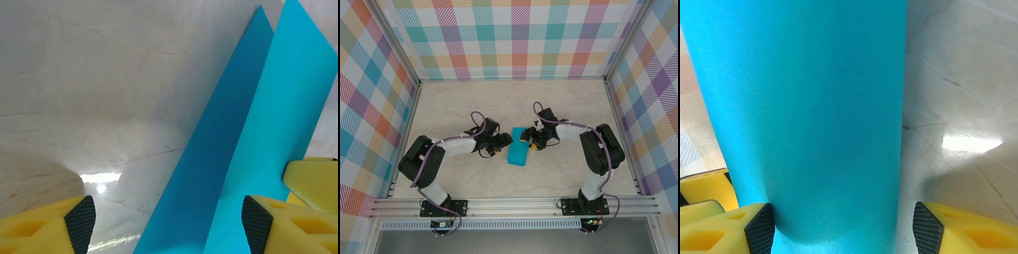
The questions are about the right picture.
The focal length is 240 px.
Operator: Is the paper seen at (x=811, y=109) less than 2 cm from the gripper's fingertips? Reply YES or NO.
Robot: NO.
